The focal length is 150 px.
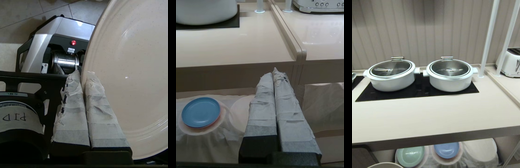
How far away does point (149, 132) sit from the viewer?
16.8 cm

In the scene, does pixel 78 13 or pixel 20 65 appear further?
pixel 78 13

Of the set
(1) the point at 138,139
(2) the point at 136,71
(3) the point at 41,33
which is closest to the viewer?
(2) the point at 136,71

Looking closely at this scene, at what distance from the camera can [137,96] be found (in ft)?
0.485

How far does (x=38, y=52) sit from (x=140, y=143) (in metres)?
0.756

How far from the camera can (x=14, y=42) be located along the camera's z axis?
966 millimetres

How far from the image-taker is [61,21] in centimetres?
80.3

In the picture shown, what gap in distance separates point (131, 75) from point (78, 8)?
3.500 feet

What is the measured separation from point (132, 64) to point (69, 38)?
2.509ft

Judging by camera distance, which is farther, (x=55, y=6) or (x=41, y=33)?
(x=55, y=6)

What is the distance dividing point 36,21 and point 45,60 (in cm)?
30.6

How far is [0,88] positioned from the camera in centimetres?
101.4

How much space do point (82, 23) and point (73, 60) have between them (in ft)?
0.707

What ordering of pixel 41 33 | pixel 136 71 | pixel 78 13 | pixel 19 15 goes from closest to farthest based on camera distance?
pixel 136 71 < pixel 41 33 < pixel 19 15 < pixel 78 13

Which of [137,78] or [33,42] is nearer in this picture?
[137,78]

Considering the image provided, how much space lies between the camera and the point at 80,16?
43.12 inches

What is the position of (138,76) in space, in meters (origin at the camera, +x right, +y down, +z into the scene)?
(0.048, -0.007, 0.141)

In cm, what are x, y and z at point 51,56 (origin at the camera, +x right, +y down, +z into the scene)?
(-19.7, -16.6, 89.4)

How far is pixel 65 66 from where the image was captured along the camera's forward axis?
93.3 cm

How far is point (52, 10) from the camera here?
997 mm

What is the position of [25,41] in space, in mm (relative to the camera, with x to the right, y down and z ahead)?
(-397, -288, 990)

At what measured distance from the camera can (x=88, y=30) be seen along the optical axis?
885 mm

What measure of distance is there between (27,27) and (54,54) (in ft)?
0.950
